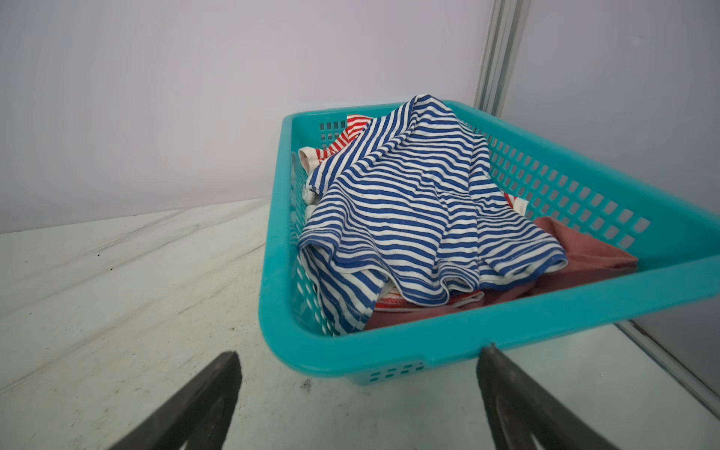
**Question:** The teal basket seen at (573, 189) is fixed in place; which horizontal direction should the cloth seen at (411, 221) be shifted to reach it?
A. left
B. right
**Answer:** B

**Question:** Which vertical direction in the image takes the gripper toward the teal basket seen at (573, 189), down or up?
A. down
B. up
**Answer:** B

